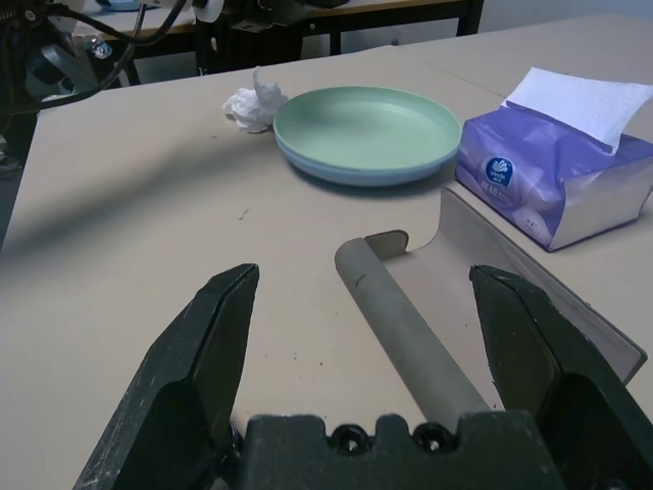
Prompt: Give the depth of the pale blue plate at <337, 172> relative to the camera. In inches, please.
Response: approximately 13.4 in

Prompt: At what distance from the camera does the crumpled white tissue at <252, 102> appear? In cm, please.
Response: approximately 45.6 cm

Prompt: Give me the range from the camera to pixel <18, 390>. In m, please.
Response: approximately 0.210 m

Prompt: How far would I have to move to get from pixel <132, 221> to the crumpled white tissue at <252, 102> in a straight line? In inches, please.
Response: approximately 8.1 in

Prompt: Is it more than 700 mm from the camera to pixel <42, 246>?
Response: no

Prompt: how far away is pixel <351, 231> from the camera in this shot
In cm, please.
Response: approximately 31.4 cm

